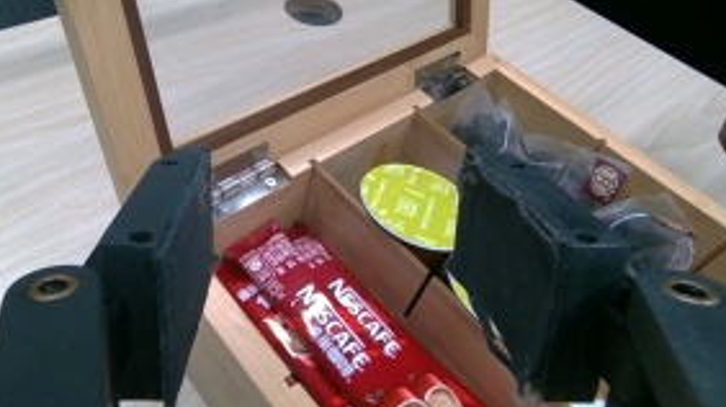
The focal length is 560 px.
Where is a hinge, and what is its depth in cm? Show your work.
Pixel: (251, 173)
Edges: (232, 161), (254, 201)
Size in the image = √((254 - 232)² + (201 - 161)²) = 46 px
True size ≈ 1.9 cm
Depth = focal length × true size / size in the image = 560 × 1.9 / 46 = 23.1 cm
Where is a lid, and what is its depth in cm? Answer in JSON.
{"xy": [235, 47], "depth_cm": 22.8}
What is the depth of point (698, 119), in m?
0.43
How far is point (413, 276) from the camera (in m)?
0.22
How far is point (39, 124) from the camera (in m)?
0.34
